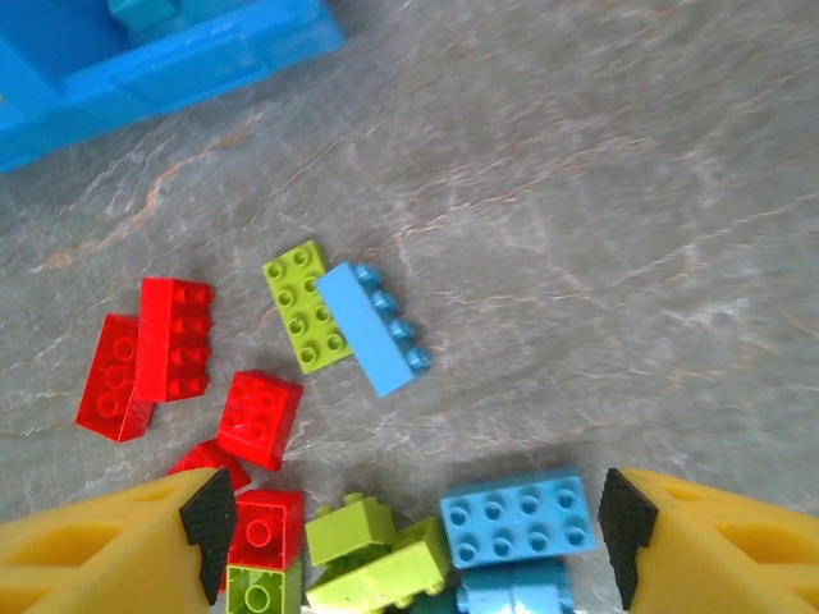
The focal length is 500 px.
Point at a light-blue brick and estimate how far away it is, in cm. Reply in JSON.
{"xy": [379, 338], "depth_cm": 22.9}
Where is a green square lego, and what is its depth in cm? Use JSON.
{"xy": [353, 531], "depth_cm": 22.5}
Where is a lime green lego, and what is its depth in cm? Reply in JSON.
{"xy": [291, 274], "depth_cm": 26.5}
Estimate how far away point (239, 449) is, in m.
0.258
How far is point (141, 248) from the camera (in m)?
0.298
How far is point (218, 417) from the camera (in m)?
0.280
